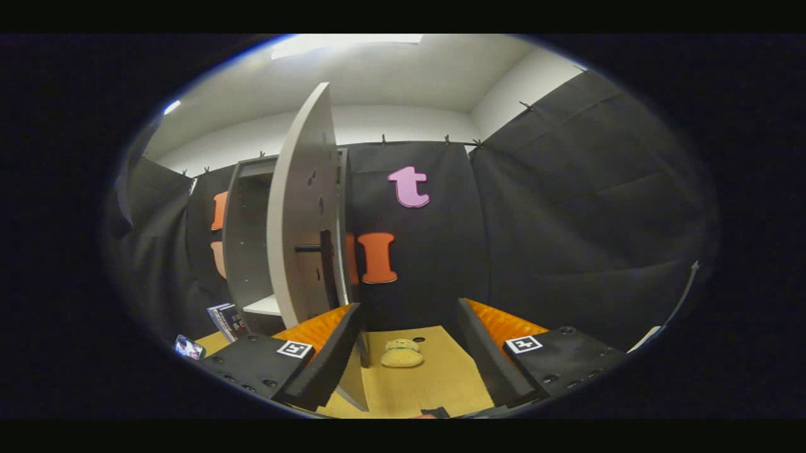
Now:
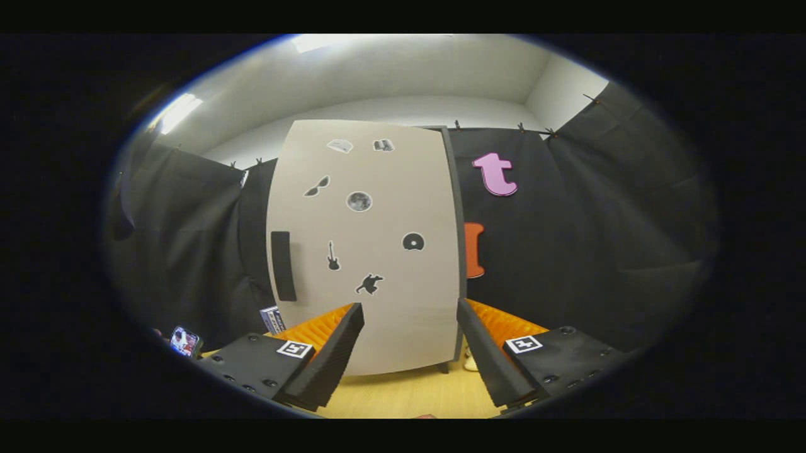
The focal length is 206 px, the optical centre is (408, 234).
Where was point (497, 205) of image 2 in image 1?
[408, 216]
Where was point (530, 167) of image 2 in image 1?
[446, 179]
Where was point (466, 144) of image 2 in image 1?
[385, 158]
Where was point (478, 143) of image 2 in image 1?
[398, 157]
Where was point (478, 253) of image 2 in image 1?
[389, 261]
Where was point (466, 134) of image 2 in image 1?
[389, 148]
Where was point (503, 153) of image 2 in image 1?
[420, 166]
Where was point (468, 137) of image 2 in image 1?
[390, 151]
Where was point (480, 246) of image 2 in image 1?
[391, 254]
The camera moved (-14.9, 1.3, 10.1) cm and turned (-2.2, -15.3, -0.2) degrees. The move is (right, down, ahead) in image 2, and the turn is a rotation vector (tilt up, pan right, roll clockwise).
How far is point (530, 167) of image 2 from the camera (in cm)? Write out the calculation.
In image 1: (446, 179)
Lens distortion: too large to triangulate
Depth by eye ≈ 92.7 cm
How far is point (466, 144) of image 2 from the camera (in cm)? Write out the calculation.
In image 1: (385, 158)
Lens distortion: too large to triangulate
Depth by eye ≈ 101.0 cm
